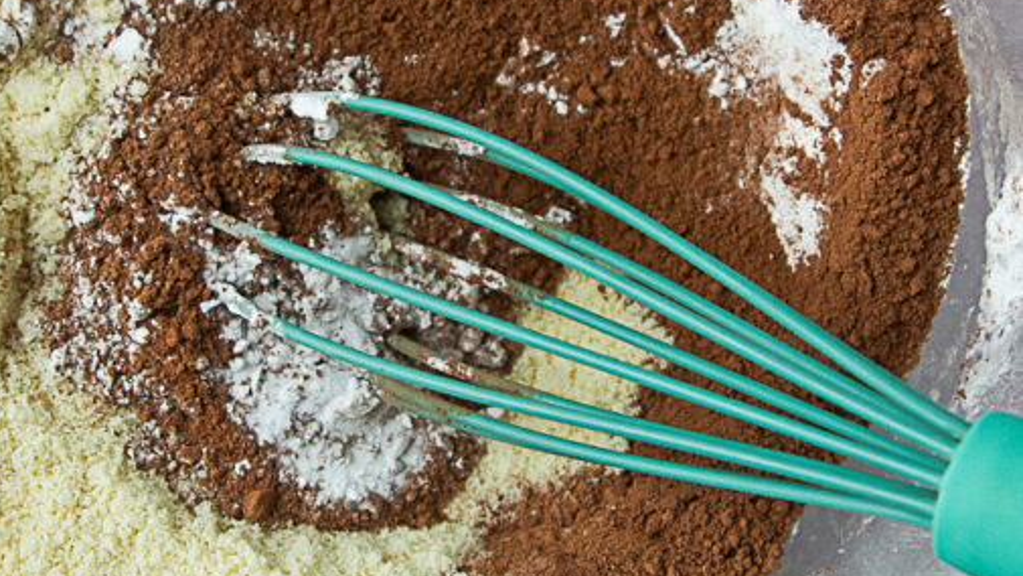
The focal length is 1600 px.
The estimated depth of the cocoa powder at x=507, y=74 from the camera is 11 inches.
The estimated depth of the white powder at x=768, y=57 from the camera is 11 inches.
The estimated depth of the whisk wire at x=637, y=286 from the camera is 10 inches.
